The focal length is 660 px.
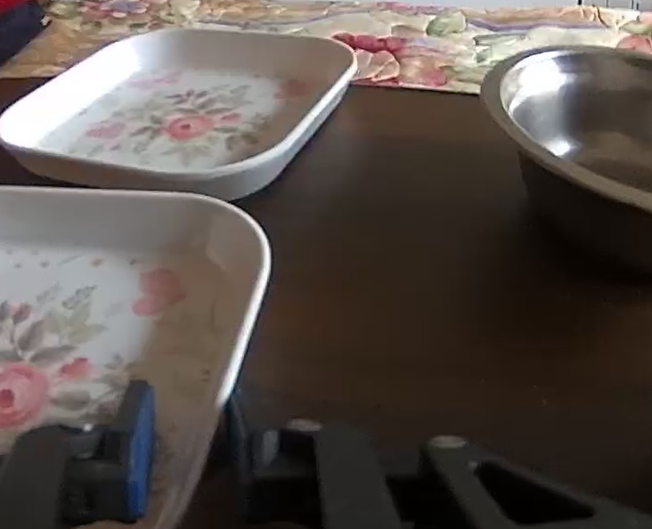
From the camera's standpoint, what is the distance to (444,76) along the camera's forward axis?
0.976 m

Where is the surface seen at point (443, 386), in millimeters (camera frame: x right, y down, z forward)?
(32, 32, 170)

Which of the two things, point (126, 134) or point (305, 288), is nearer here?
point (305, 288)

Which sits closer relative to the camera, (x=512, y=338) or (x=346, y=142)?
(x=512, y=338)

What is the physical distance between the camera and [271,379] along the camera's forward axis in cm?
17.1

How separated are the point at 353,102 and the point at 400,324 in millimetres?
148

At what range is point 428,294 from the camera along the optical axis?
0.199 metres

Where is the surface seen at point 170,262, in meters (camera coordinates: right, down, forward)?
(-0.042, -0.001, 0.176)

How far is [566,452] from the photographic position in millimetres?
152

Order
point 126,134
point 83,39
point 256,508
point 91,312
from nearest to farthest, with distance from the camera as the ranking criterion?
point 256,508, point 91,312, point 126,134, point 83,39

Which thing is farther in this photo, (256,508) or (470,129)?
(470,129)

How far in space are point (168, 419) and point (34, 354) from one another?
43 mm

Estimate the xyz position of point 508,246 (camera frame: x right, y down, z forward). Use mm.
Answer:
(62, -6, 217)

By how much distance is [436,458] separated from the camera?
0.280 ft

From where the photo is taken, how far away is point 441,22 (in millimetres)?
1154

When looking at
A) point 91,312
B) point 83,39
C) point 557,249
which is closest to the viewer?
point 91,312

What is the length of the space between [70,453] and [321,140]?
0.209 m

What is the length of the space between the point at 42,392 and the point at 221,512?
0.054m

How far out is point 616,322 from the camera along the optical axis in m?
0.186

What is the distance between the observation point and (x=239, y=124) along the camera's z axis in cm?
28.2

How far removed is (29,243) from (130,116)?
123 millimetres

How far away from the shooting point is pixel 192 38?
0.336 meters
